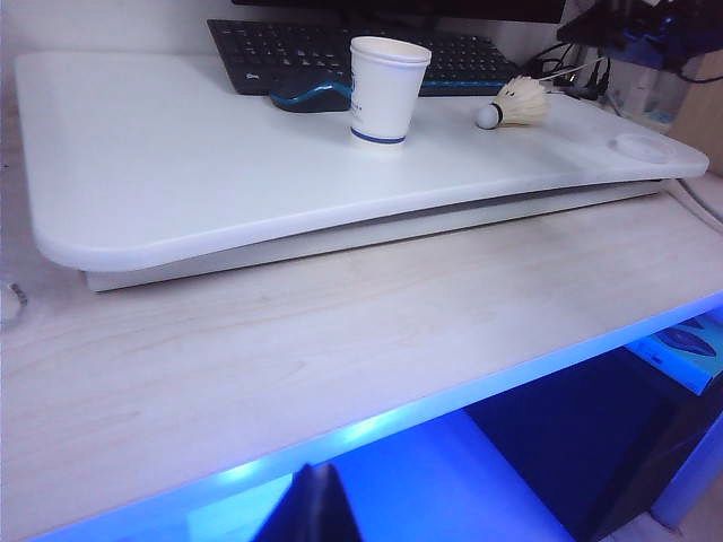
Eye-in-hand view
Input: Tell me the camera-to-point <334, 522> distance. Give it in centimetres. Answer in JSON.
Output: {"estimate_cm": 7.9}
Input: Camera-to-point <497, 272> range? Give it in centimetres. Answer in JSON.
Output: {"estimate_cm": 46.0}
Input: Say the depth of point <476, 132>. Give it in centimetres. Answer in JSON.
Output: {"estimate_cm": 58.7}
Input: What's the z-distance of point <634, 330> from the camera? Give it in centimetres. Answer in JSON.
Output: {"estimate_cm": 43.4}
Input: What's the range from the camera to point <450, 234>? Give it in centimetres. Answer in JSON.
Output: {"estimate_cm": 50.7}
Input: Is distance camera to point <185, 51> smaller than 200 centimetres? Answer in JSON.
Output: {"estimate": true}
